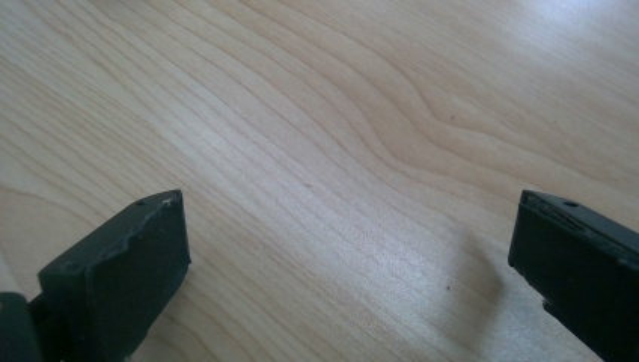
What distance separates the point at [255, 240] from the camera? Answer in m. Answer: It's 0.104 metres away.
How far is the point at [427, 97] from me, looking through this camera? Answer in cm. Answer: I'd estimate 13.0 centimetres.
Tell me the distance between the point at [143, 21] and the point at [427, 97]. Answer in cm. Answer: That's roughly 12.7 centimetres.
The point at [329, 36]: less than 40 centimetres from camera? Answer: yes
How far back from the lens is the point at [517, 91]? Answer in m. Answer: The depth is 0.133 metres.
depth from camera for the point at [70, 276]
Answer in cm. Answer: Approximately 5.1 centimetres.
